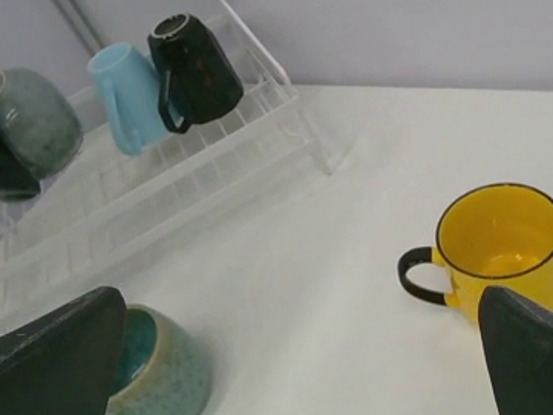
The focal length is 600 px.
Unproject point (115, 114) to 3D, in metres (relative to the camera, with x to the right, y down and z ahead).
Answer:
(-0.184, -0.107, 0.704)

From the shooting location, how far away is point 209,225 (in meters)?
0.671

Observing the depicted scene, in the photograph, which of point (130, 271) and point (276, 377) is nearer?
point (276, 377)

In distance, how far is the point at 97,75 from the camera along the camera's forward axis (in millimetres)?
697

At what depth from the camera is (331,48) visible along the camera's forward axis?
28.82 inches

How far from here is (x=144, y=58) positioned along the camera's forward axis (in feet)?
2.360

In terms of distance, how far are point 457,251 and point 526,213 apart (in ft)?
0.192

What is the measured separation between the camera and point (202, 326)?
572 mm

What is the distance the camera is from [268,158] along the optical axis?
713 mm

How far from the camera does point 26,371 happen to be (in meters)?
0.100

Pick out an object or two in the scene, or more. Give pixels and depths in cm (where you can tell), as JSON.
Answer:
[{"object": "yellow mug", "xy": [503, 245], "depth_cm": 46.9}, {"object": "clear dish rack", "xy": [132, 204]}, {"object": "black cup", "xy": [193, 66], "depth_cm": 68.5}, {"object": "teal mug", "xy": [150, 377], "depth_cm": 45.0}, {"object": "light blue cup", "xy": [127, 94], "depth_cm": 70.1}]

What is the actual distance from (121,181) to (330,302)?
38.7 centimetres

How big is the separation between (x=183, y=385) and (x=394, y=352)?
0.168 m

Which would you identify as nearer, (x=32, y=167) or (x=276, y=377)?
(x=276, y=377)

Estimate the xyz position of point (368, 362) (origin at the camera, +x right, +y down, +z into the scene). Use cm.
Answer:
(7.4, 12.4, 47.6)

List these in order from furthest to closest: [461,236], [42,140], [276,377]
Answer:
[42,140] > [276,377] > [461,236]

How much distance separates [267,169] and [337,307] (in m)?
0.219

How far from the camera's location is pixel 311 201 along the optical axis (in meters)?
0.635
